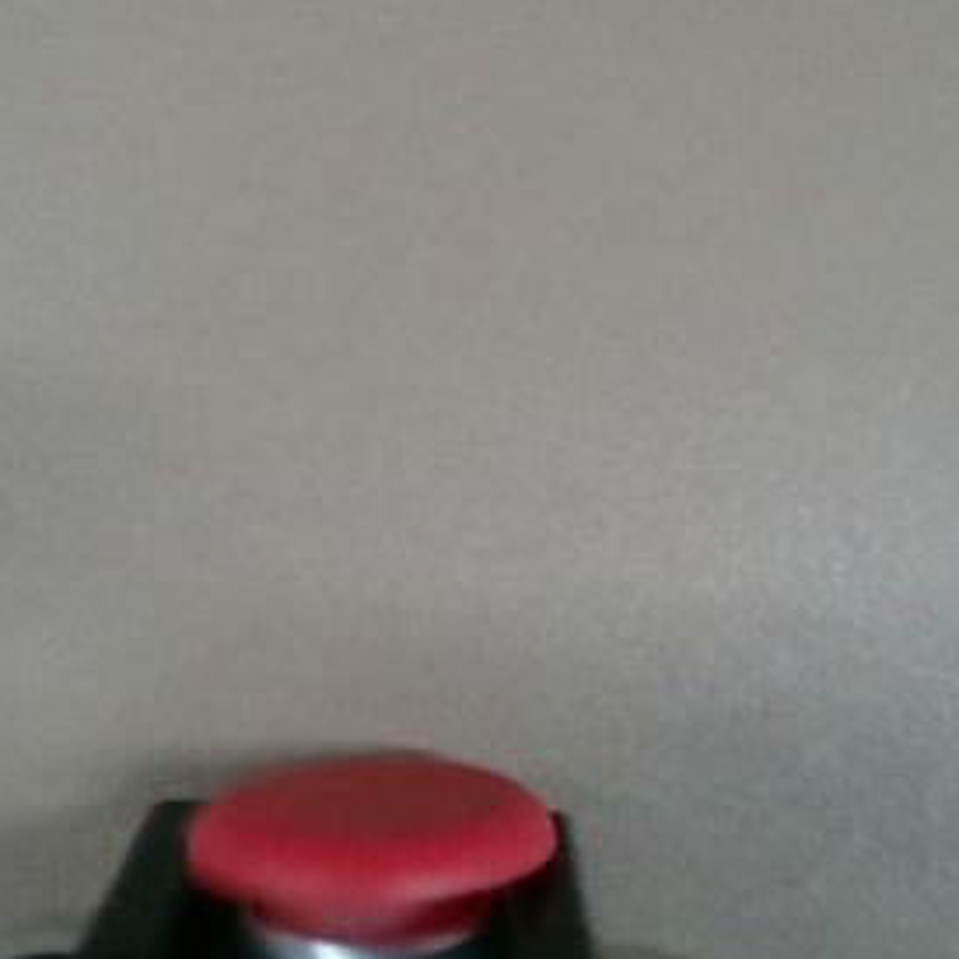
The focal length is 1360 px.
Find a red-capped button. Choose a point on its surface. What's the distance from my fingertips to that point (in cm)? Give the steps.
Where the fingertips would meet: at (359, 940), depth ~ 16.4 cm
Red-capped button: at (390, 848), depth ~ 13.2 cm
Ahead = object depth - fingertip depth = 13.2 - 16.4 = -3.2 cm
Right of the fingertips ~ 0.5 cm
Down from the fingertips ~ -2.1 cm
Straight-line distance = sqrt(ahead**2 + right**2 + down**2) = sqrt((-3.2)**2 + 0.5**2 + (-2.1)**2) = 3.9 cm
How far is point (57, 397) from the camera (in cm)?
16.0
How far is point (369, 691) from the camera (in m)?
0.161
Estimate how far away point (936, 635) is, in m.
0.170
